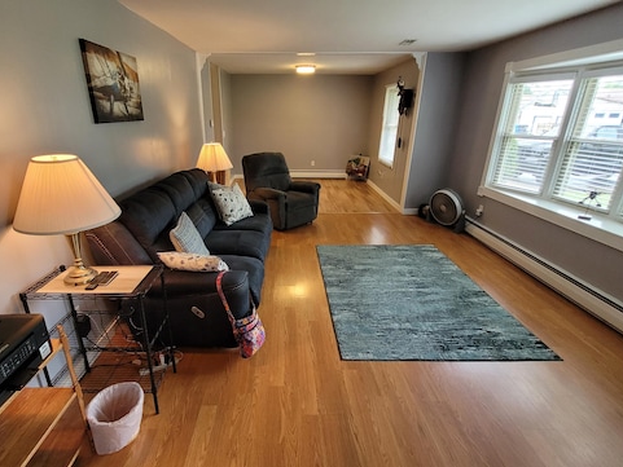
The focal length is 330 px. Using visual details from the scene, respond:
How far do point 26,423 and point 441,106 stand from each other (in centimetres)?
519

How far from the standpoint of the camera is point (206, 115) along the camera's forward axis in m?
4.74

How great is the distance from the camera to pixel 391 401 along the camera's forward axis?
1.81 meters

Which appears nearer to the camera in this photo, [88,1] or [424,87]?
[88,1]

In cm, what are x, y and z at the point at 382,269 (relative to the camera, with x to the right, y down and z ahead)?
(68, 36, 332)

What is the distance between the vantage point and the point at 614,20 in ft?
8.54

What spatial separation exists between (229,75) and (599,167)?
6.35 meters

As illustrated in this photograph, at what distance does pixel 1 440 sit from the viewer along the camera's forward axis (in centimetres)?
102

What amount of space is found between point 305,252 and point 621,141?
280 centimetres

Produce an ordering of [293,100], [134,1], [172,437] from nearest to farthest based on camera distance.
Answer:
[172,437]
[134,1]
[293,100]

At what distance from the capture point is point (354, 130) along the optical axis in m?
7.65

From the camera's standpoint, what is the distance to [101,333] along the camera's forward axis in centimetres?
202

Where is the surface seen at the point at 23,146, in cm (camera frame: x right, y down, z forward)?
(-130, -39, 139)

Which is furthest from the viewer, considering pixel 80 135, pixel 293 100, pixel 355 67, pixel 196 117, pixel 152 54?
pixel 293 100

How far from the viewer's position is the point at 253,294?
216 cm

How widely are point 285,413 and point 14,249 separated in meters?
1.48

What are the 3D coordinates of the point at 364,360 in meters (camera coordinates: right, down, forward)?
(0.32, 0.79, 2.09)

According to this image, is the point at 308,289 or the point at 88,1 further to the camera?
the point at 308,289

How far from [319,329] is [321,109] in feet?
20.0

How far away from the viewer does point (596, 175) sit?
3.04m

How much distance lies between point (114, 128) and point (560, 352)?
3308 mm

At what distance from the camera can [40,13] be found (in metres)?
1.50
